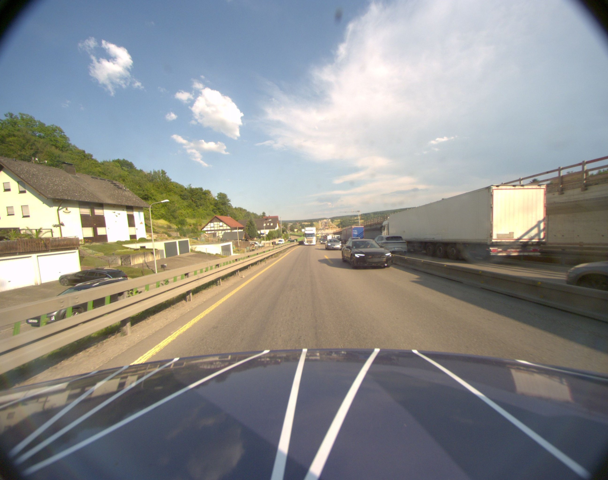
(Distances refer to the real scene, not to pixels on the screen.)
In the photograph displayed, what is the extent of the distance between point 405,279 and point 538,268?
7779 millimetres

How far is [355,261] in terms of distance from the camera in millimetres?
11220

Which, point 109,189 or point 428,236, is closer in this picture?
point 428,236

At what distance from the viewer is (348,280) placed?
821 cm

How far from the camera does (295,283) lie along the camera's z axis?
7.98m

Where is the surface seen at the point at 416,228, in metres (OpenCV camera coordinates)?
(9.30, -1.16, 17.87)

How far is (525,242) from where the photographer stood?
10.1 m

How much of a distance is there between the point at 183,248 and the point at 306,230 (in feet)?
79.1

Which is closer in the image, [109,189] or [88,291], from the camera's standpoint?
[88,291]

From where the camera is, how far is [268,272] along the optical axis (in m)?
10.9

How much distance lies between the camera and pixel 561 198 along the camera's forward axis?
13205 mm

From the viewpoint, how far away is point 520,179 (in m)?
15.3

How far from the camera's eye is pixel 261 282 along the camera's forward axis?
8.42 meters

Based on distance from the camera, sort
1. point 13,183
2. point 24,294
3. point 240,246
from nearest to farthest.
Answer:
point 24,294 < point 13,183 < point 240,246

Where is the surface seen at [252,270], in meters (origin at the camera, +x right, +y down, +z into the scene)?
(-2.99, 1.57, 12.07)

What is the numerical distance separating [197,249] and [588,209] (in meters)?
43.1

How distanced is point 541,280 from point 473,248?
468cm

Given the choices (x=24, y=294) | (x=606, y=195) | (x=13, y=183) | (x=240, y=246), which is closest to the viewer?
(x=606, y=195)

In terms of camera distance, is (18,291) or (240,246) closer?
(18,291)

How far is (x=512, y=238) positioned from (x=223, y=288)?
1313cm

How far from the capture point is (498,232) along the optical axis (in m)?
9.83

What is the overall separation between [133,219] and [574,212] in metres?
49.2

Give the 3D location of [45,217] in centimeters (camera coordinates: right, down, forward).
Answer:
(-3006, -285, 2471)
